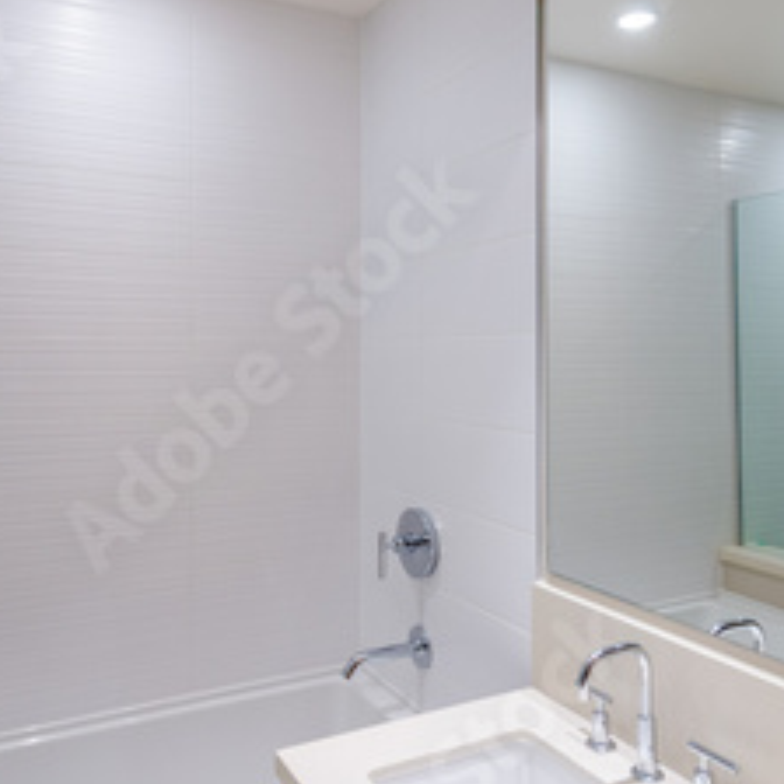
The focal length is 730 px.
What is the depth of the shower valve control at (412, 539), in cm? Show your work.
Edges: (416, 506), (416, 581)
Real span ≈ 19.4 cm
Span in pixels = 581 - 506 = 75 px
Depth = focal length × real span / span in pixels = 730 × 19.4 / 75 = 188.8 cm
